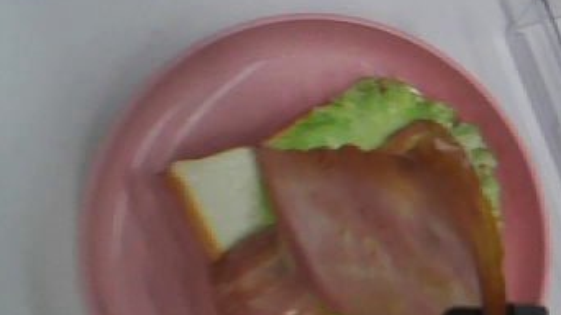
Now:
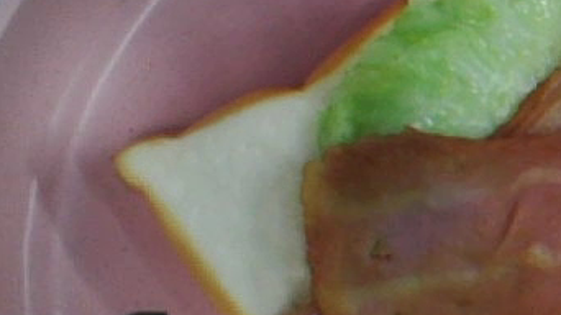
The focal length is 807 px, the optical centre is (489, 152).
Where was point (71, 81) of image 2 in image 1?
[149, 130]
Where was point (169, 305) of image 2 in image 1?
[175, 245]
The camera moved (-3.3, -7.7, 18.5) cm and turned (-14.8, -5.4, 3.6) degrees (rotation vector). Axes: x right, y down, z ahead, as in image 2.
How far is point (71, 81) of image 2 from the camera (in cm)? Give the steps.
Match in image 1: (149, 130)
Lens distortion: small
With the camera's turn undone = (149, 130) rotated by (14.8, 5.4, -3.6) degrees = (218, -61)
Shift in x = 218 − 71 = 147 px
Pixels from centre = 218 − 489 = -271 px
Depth = (focal length × move right − pixels from centre × move ahead) ÷ shift = (807 × (-3.3) − (-271) × 18.5) ÷ 147 = (-2663.1 − (-5013.5)) ÷ 147 = 2350.4 ÷ 147 = 16.0 cm
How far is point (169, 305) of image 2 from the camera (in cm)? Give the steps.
Match in image 1: (175, 245)
Lens distortion: small
With the camera's turn undone = (175, 245) rotated by (14.8, 5.4, -3.6) degrees = (260, 52)
Shift in y = 52 − 305 = -253 px
Pixels from centre = 52 − 152 = -100 px
Depth = (focal length × move down − pixels from centre × move ahead) ÷ shift = (807 × (-7.7) − (-100) × 18.5) ÷ (-253) = (-6213.9 − (-1850)) ÷ (-253) = -4363.9 ÷ (-253) = 17.2 cm
